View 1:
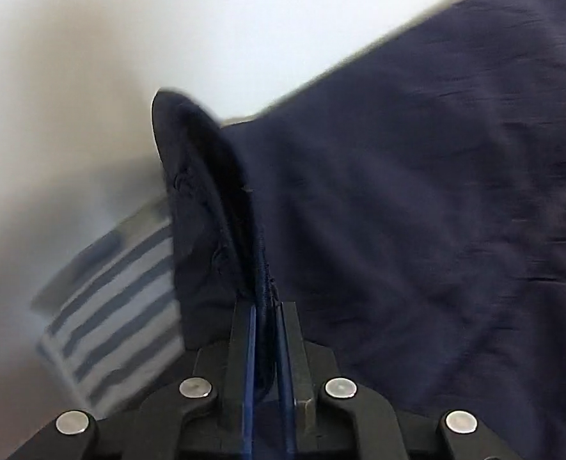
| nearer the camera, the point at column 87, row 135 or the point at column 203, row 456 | the point at column 203, row 456 |
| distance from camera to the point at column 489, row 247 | 20.2 centimeters |
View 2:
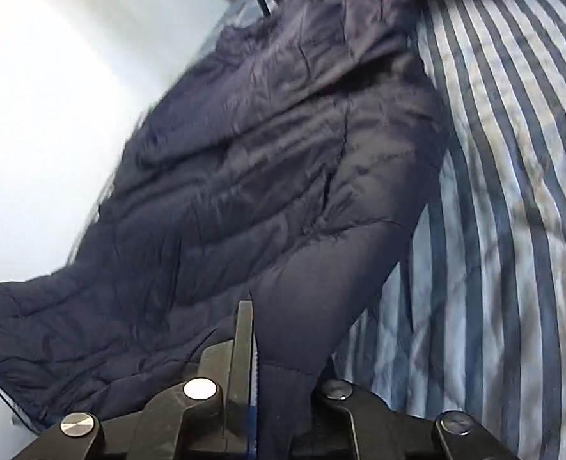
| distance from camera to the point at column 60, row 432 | 6.2 centimeters |
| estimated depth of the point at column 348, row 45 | 37.5 centimeters |
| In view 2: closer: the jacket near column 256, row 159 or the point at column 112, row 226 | the jacket near column 256, row 159 |
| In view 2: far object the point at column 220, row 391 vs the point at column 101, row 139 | the point at column 101, row 139 |
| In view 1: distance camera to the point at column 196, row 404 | 7.2 centimeters |
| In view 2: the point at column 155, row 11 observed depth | 95.4 centimeters |
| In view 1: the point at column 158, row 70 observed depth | 27.9 centimeters |
